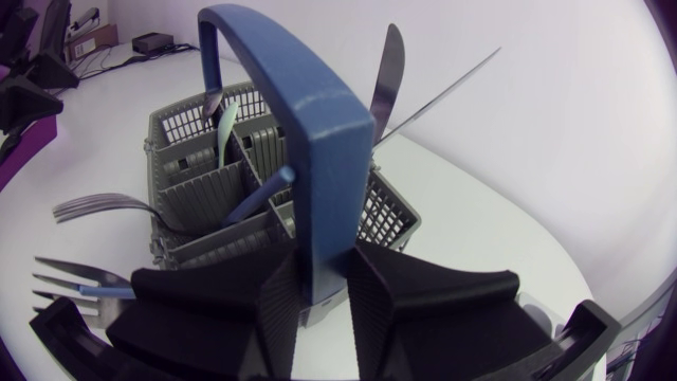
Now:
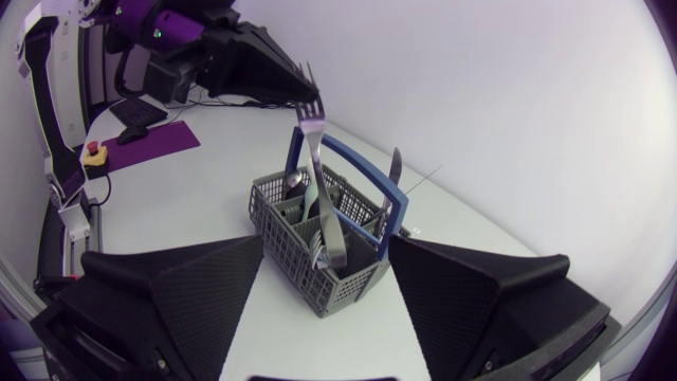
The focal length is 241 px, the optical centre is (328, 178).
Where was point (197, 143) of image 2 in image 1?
[54, 134]
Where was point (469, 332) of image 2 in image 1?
on the gripper
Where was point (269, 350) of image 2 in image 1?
out of view
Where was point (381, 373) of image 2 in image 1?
out of view
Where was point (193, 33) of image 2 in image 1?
out of view
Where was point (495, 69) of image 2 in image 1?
out of view
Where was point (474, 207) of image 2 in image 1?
[435, 150]
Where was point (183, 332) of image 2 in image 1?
on the gripper
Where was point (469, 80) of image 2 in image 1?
out of view
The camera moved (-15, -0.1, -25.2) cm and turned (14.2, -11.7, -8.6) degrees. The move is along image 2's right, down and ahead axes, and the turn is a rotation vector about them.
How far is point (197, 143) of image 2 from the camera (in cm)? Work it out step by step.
Match in image 1: (54, 134)
Lens distortion: too large to triangulate
Estimated depth: about 66.6 cm
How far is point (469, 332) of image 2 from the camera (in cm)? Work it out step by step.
Match in image 1: it moves with the camera, so can't triangulate
Estimated depth: about 4.7 cm
